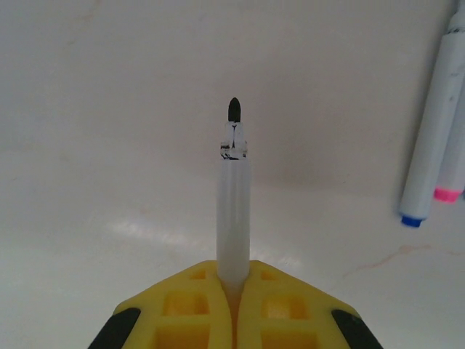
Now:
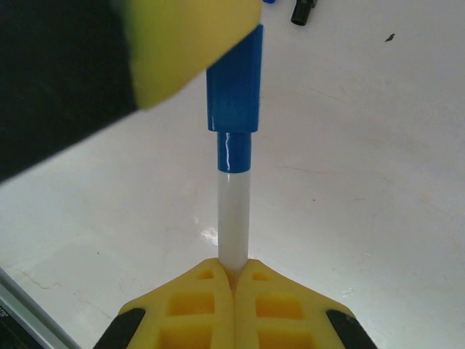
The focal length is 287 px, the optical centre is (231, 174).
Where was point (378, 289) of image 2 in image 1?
[80, 263]
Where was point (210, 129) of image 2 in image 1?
moved
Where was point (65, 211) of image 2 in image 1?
out of view
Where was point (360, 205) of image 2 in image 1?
[18, 185]
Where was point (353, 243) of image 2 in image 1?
[35, 227]
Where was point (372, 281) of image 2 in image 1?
[71, 258]
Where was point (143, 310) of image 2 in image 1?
on the gripper
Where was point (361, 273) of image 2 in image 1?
[59, 255]
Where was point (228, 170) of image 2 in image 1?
moved
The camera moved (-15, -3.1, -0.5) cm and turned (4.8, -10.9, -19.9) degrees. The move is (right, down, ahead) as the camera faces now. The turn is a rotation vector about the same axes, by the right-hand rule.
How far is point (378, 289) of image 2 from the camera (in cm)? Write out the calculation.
In image 1: (80, 263)
Lens distortion: small
Corrected for the turn = (80, 263) rotated by (-4.8, 10.9, 19.9) degrees = (118, 236)
Shift in x = 118 - 378 = -260 px
Pixels from centre = 118 - 231 = -113 px
Depth = (focal length · move right - pixels from centre · move ahead) / shift = (287 · (-15) - (-113) · (-0.5)) / (-260) = (-4305 - 56.5) / (-260) = -4361.5 / (-260) = 16.8 cm
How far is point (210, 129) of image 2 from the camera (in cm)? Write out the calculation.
In image 1: it moved, so can't triangulate
Estimated depth ≈ 7.4 cm
